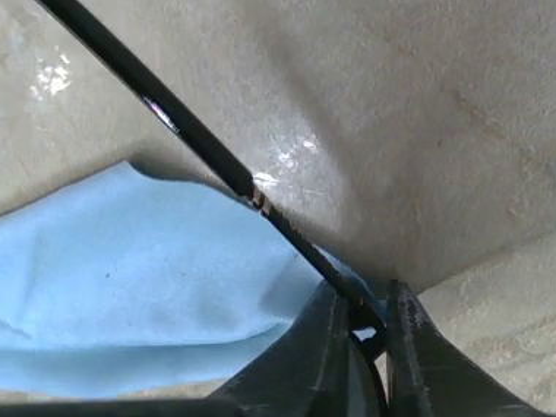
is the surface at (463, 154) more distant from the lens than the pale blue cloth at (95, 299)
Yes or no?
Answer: no
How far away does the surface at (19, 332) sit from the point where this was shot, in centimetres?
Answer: 17.5 centimetres
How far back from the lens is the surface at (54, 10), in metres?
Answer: 0.124 metres
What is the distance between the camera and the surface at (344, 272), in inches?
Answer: 5.8 inches
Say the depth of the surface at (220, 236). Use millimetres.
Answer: 145 millimetres
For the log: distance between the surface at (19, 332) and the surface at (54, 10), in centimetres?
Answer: 8.9 centimetres
